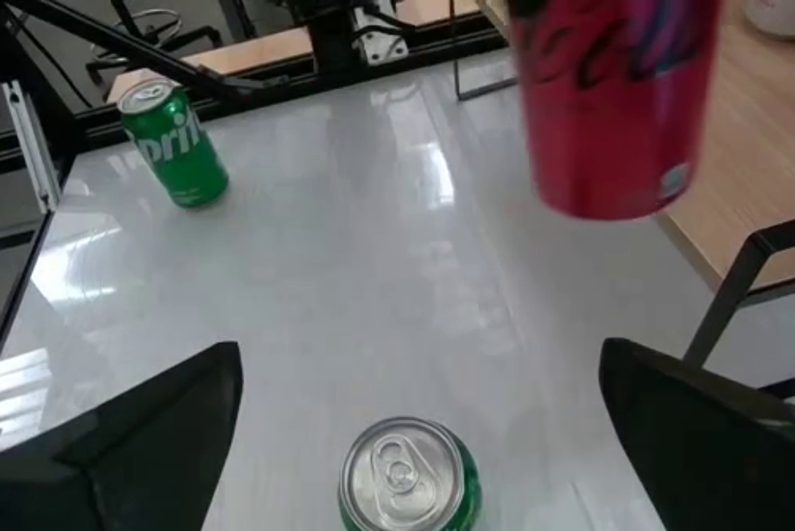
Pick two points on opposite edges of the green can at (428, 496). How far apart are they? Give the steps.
Real size ~ 6.1 cm
Edge pixels: (341, 475), (478, 509)
Size in pixels = sqrt((478 - 341)**2 + (509 - 475)**2) = 141 px
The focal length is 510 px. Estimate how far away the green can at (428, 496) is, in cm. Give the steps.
Distance from the camera = focal length * real size / size in pixels = 510 * 6.1 / 141 = 22.1 cm
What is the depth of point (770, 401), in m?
0.07
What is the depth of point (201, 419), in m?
0.09
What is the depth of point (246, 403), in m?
0.40
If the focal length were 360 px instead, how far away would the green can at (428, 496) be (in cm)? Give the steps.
Distance from the camera = focal length * real size / size in pixels = 360 * 6.1 / 141 = 15.6 cm
